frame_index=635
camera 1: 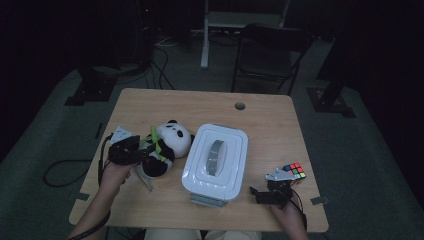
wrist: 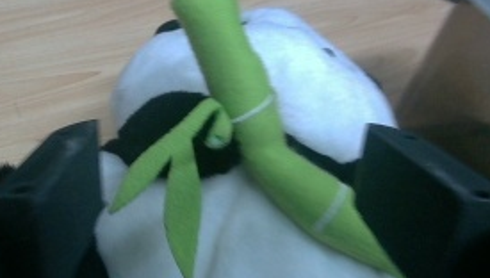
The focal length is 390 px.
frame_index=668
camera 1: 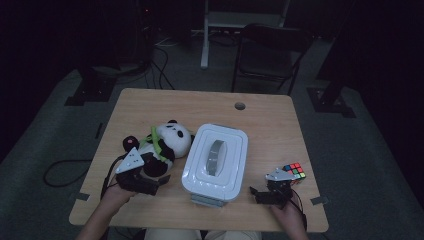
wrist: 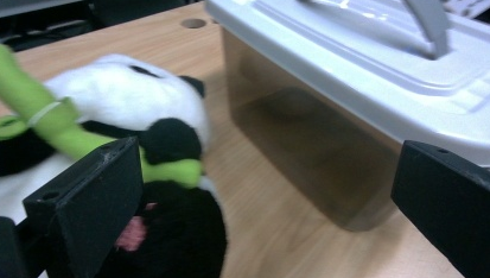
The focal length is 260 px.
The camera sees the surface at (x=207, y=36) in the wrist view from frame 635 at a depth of 5 inches.
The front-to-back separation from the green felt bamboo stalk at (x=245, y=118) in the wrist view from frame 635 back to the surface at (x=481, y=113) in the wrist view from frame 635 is 4 inches.
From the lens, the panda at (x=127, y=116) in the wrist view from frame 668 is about 7 inches away.
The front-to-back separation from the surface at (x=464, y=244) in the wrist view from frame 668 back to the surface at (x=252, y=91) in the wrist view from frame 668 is 8 inches.
